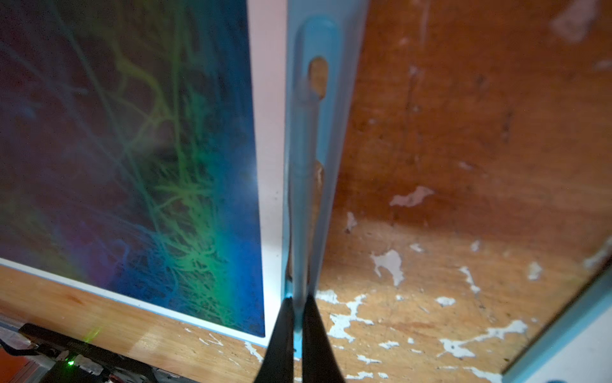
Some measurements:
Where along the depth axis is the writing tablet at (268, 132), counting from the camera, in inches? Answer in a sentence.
The distance between the lens and the writing tablet at (268, 132) is 2.4 in.

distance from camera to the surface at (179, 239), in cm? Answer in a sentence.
Measured from the camera, the surface at (179, 239) is 9.7 cm away.

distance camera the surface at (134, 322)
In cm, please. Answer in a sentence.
The distance between the lens and the surface at (134, 322) is 18.5 cm.

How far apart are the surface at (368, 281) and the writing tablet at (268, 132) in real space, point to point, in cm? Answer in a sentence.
The writing tablet at (268, 132) lies at a distance from the surface at (368, 281) of about 6.9 cm.

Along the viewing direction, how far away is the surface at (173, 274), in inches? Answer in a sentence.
Along the camera's viewing axis, the surface at (173, 274) is 4.5 in out.

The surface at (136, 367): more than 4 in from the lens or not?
Yes.

